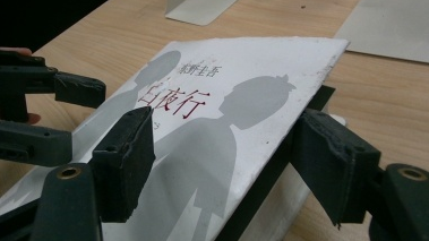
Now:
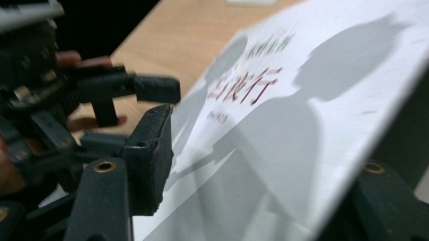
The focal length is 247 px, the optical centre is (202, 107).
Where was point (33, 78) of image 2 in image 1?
out of view
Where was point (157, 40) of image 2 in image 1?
[93, 40]
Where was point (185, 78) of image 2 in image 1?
[115, 80]
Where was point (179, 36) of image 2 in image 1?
[116, 40]
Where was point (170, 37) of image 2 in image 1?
[107, 40]
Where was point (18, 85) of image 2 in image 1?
out of view
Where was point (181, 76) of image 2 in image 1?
[112, 77]
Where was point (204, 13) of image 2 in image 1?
[144, 22]
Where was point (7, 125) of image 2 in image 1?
out of view
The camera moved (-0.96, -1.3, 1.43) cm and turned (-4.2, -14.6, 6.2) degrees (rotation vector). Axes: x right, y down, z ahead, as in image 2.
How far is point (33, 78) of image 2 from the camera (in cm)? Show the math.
Match in image 1: out of view, so can't triangulate
Depth by eye ≈ 18.1 cm
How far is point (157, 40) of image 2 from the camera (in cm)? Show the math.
Match in image 1: (93, 40)
Lens distortion: small
With the camera's turn undone = (93, 40) rotated by (4.2, 14.6, -6.2) degrees = (153, 34)
Shift in y = 34 − 40 = -6 px, too small to triangulate
Depth by eye ≈ 39.4 cm
